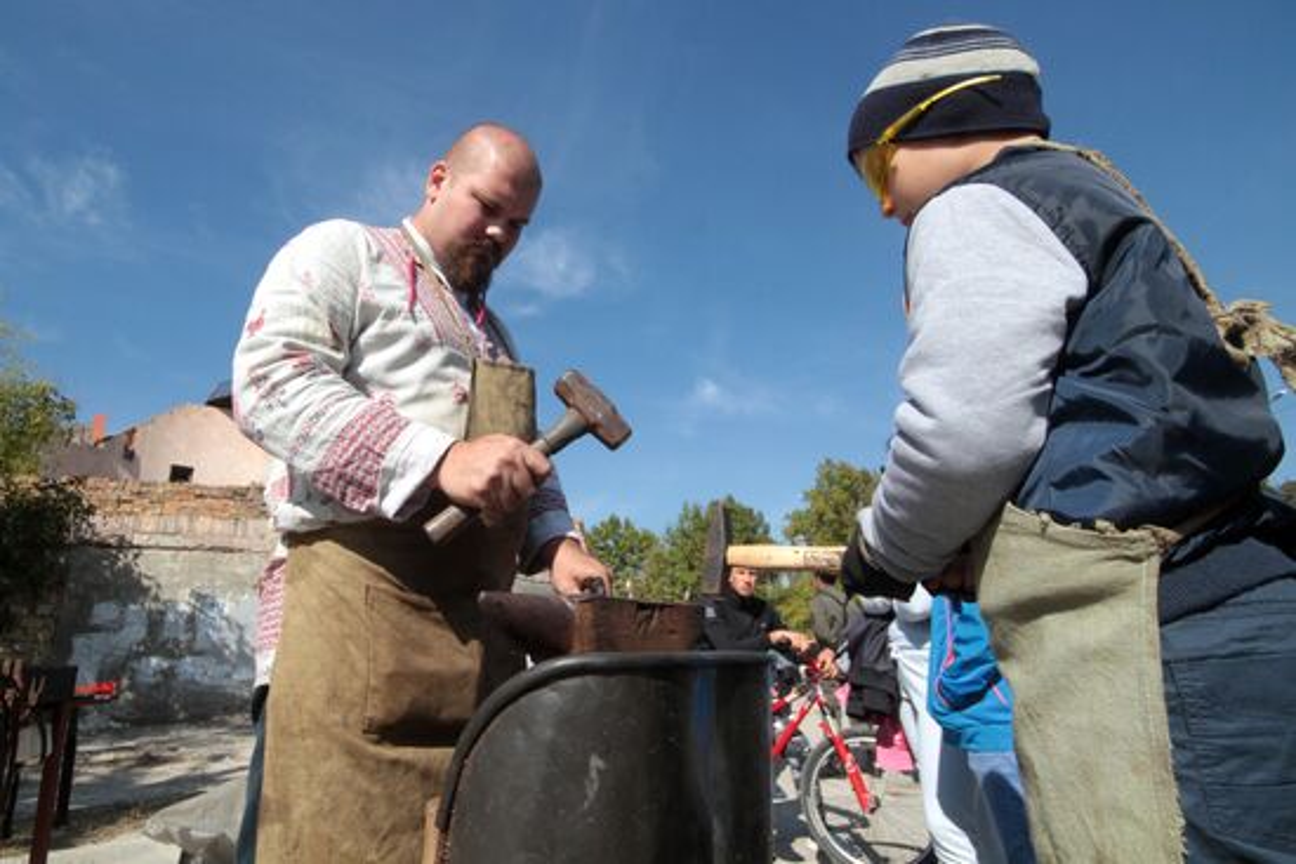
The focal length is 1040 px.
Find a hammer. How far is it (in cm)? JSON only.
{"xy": [554, 439], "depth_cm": 135.8}
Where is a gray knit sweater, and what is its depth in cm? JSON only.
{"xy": [969, 373], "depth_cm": 97.3}
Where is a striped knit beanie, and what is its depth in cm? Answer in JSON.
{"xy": [943, 71], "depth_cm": 116.2}
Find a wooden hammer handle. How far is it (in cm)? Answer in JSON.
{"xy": [540, 443], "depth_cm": 134.0}
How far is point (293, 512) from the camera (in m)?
1.256
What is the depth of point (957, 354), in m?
0.977
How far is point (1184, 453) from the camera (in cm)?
92.4
